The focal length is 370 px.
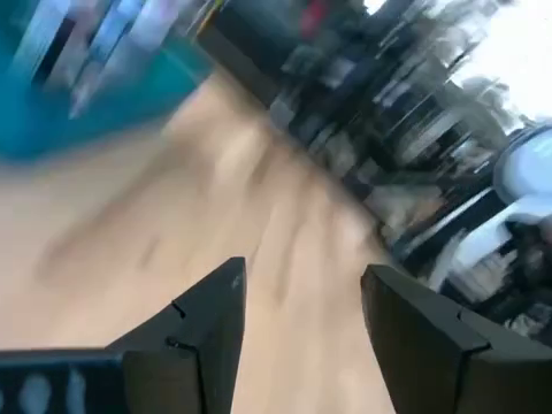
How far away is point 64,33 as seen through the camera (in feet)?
0.911

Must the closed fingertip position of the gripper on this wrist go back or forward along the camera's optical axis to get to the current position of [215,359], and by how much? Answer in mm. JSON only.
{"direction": "back", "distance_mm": 41}

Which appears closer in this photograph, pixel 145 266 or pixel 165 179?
pixel 145 266

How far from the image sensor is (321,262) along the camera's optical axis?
491 millimetres

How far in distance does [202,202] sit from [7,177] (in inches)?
7.00

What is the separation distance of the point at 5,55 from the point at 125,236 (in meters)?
0.204

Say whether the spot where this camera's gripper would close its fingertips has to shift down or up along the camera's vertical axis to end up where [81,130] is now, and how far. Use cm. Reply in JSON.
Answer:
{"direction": "up", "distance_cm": 7.5}

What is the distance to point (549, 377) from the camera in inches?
1.77

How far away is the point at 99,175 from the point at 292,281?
0.221 meters

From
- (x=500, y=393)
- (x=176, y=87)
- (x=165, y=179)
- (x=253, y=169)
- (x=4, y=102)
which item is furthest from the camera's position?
(x=253, y=169)

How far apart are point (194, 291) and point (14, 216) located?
0.665ft

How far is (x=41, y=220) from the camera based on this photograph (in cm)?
23.6

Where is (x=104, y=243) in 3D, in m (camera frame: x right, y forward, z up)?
(-0.121, 0.259, -0.025)

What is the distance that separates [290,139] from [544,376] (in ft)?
2.338

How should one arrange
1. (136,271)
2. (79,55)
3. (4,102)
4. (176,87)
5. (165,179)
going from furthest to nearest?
(176,87) > (165,179) > (79,55) > (136,271) > (4,102)

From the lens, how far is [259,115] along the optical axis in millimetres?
728

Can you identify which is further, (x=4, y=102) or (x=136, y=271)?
(x=136, y=271)

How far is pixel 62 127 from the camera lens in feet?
0.766

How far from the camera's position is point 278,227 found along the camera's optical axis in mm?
474

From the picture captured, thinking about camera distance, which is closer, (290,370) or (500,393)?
(500,393)

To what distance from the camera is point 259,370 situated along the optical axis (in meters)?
0.281

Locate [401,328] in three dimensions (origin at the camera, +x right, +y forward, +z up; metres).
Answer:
(0.028, 0.081, -0.027)

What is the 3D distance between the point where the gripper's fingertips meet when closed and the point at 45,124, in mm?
192

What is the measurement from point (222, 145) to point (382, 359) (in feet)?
1.519

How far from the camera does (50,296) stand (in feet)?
0.679

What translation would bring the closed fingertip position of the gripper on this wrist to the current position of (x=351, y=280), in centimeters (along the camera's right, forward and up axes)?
(9.6, 41.4, -8.3)

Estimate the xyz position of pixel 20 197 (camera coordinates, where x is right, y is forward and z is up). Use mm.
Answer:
(-165, 236, 6)
